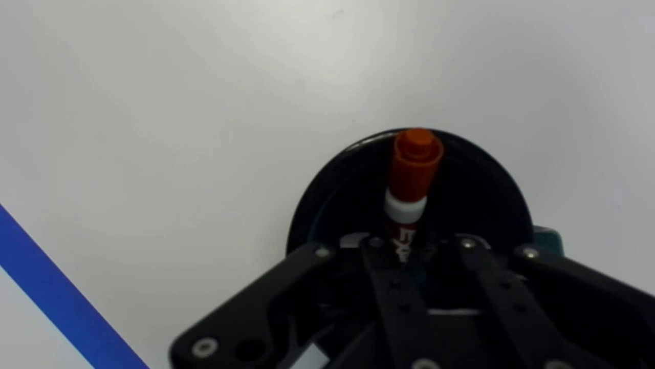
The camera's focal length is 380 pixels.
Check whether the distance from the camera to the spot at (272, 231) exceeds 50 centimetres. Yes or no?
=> No.
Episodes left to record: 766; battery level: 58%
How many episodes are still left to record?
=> 766 episodes
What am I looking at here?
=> It's a close view past a black gripper of a marker with an orange-red cap at a dark round container, on a pale surface crossed by a blue stripe.
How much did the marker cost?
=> The photo can't tell me that.
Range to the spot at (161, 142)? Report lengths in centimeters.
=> Roughly 23.1 centimetres.
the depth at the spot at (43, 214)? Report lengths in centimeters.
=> Roughly 22.7 centimetres.
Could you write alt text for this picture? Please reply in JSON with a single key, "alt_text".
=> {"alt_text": "A black robot gripper over a dark round container with an orange-red capped marker, on a white surface with a blue stripe."}
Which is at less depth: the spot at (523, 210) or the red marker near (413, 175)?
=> The red marker near (413, 175).
